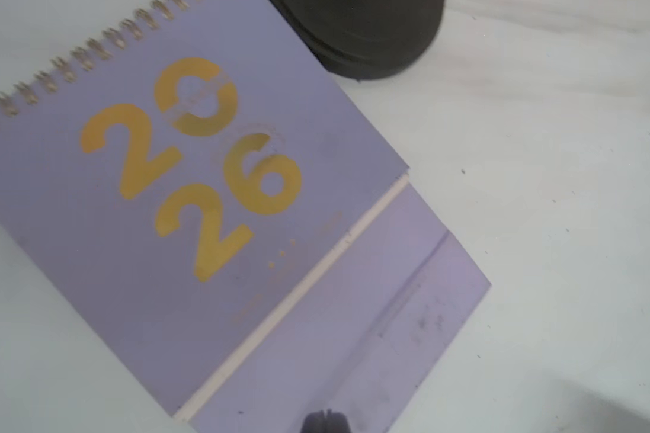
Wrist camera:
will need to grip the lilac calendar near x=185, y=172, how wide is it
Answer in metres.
Looks like 0.149 m.
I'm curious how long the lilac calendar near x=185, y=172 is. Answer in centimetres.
Roughly 21.4 cm at its longest.
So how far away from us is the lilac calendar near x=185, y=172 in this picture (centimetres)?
Approximately 17.3 cm.
